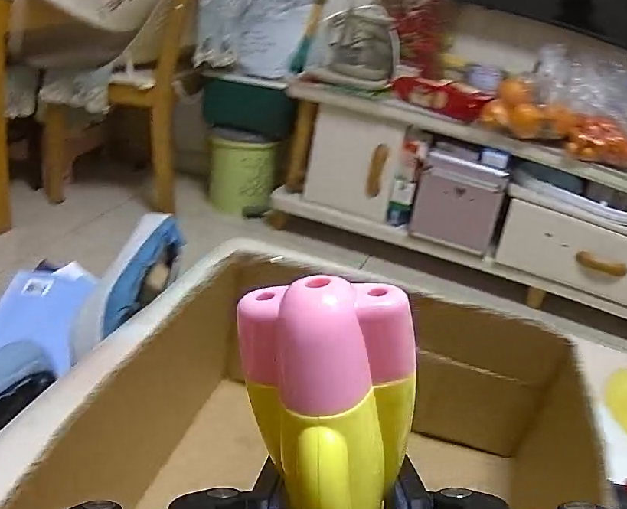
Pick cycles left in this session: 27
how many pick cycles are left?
27 pick cycles left
Which is further into the scene, the cream TV cabinet @ (602, 243) or the pink-and-yellow plastic toy @ (330, 412)?
cream TV cabinet
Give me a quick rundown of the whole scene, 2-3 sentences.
An indoor room with a pink and yellow plastic object up close in front of an open cardboard box. Behind it is a cream low cabinet with bags of orange fruit and other clutter on top. A green bin and wooden chair legs are off to the left.
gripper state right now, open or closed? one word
Closed
How far does the camera sit from pixel (328, 68) in feet? Round it. Just the number.
5
In the actual world, the pink-and-yellow plastic toy @ (330, 412) is how far from the cream TV cabinet @ (602, 243) in feet? Round it. Just the number.
4
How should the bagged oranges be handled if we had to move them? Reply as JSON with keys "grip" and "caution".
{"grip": "gentle, support from below", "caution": "avoid squeezing the fruit or tearing the thin plastic"}
